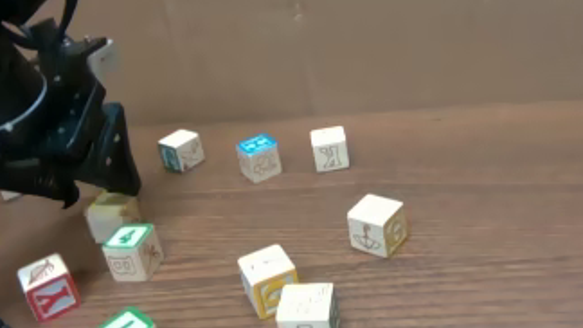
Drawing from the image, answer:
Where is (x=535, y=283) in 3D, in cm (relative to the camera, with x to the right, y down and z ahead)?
(15.2, 7.4, 36.0)

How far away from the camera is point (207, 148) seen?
62.8 centimetres

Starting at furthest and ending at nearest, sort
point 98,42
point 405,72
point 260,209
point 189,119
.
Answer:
point 189,119 → point 405,72 → point 260,209 → point 98,42

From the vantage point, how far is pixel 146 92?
0.708 metres

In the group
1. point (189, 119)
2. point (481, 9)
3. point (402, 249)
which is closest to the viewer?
point (402, 249)

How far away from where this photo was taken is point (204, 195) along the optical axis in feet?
1.759

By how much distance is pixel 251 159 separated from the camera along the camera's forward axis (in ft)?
1.741

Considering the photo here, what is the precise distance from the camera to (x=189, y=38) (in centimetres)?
65.7

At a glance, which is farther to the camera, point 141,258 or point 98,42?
point 98,42

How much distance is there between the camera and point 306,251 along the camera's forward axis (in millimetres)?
435

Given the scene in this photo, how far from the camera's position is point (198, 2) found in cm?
63.3

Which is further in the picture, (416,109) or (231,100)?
(231,100)

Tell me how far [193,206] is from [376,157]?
0.172 metres

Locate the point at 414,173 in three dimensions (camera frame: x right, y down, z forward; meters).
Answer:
(0.108, 0.008, 0.505)

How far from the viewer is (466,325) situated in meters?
0.342

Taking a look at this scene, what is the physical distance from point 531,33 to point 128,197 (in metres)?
0.407

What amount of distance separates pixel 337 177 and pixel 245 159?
0.279ft

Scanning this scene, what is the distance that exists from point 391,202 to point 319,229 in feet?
0.228

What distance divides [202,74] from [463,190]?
341 mm

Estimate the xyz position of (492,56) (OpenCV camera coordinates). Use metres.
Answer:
(0.204, -0.109, 0.578)

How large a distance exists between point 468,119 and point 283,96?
0.680ft

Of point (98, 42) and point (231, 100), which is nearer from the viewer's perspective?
point (98, 42)

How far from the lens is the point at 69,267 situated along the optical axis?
0.475m
